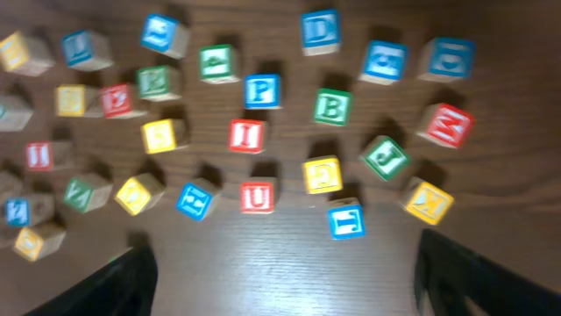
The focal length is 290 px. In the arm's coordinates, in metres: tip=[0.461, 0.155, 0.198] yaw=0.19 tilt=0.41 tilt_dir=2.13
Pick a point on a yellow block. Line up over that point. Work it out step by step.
Yellow block: pixel (322, 170)
Spot straight below the gripper: (306, 185)
Offset right in the picture ≈ 0.013 m
Offset up in the picture ≈ 0.015 m
Picture right, in the arm's axes = (cos(yaw), sin(yaw)) = (cos(0.19), sin(0.19)) = (0.982, 0.189)
Picture up, in the arm's axes = (-sin(yaw), cos(yaw)) = (-0.189, 0.982)
Move = offset right · picture right + offset up · picture up = 0.013 · (0.982, 0.189) + 0.015 · (-0.189, 0.982) = (0.010, 0.017) m
Goal = tip + move = (0.461, 0.155) + (0.010, 0.017) = (0.471, 0.172) m
Distance to move = √(0.010² + 0.017²) = 0.01972 m
Lined up already (within 0.02 m)? 0.01972 < 0.02, so yes
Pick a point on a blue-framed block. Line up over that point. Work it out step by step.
Blue-framed block: pixel (261, 84)
Spot straight below the gripper: (306, 185)
Offset right in the picture ≈ -0.043 m
Offset up in the picture ≈ 0.094 m
Picture right, in the arm's axes = (cos(yaw), sin(yaw)) = (cos(0.19), sin(0.19)) = (0.982, 0.189)
Picture up, in the arm's axes = (-sin(yaw), cos(yaw)) = (-0.189, 0.982)
Move = offset right · picture right + offset up · picture up = -0.043 · (0.982, 0.189) + 0.094 · (-0.189, 0.982) = (-0.060, 0.084) m
Goal = tip + move = (0.461, 0.155) + (-0.060, 0.084) = (0.401, 0.239) m
Distance to move = √((-0.060)² + 0.084²) = 0.103 m
Lined up already (within 0.02 m)? 0.103 ≥ 0.02, so no
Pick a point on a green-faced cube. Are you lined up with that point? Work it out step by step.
Green-faced cube: pixel (384, 156)
Spot straight below the gripper: (306, 185)
Offset right in the picture ≈ 0.069 m
Offset up in the picture ≈ 0.029 m
Picture right, in the arm's axes = (cos(yaw), sin(yaw)) = (cos(0.19), sin(0.19)) = (0.982, 0.189)
Picture up, in the arm's axes = (-sin(yaw), cos(yaw)) = (-0.189, 0.982)
Move = offset right · picture right + offset up · picture up = 0.069 · (0.982, 0.189) + 0.029 · (-0.189, 0.982) = (0.062, 0.042) m
Goal = tip + move = (0.461, 0.155) + (0.062, 0.042) = (0.523, 0.197) m
Distance to move = √(0.062² + 0.042²) = 0.075 m
Lined up (within 0.02 m)? 0.075 ≥ 0.02, so no
